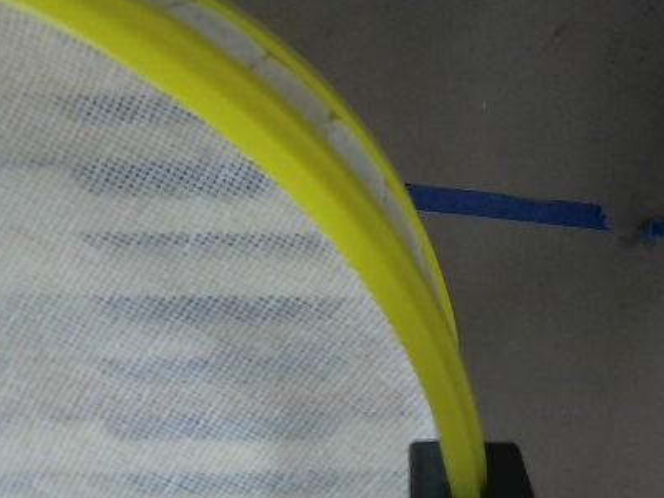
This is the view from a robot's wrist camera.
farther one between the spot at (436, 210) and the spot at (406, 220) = spot at (436, 210)
